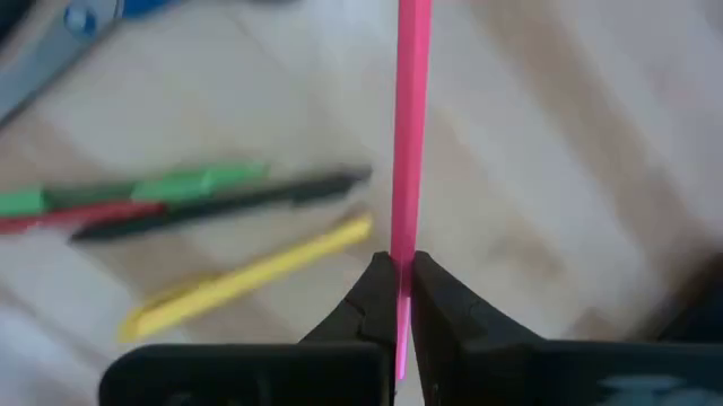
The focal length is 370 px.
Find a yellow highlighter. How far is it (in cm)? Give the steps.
Location: (194, 298)
Endpoints: (121, 328), (372, 224)
Size in the image = sqrt((372 - 121)^2 + (328 - 224)^2) = 272 px
Physical size ≈ 14.1 cm
Depth = focal length * physical size / size in the image = 370 * 14.1 / 272 = 19.2 cm
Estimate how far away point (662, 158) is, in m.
0.221
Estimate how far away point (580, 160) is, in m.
0.212
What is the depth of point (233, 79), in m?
0.173
